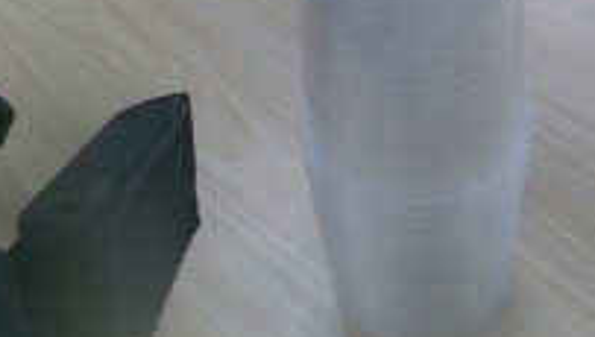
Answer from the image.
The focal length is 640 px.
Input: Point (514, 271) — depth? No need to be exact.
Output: 236 mm.
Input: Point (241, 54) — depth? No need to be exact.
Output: 371 mm.
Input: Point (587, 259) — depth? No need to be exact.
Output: 253 mm.
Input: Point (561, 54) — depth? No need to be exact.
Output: 329 mm.
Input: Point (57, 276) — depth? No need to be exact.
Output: 71 mm.
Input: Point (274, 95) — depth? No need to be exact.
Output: 344 mm.
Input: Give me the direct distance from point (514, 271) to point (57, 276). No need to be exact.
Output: Around 198 mm.
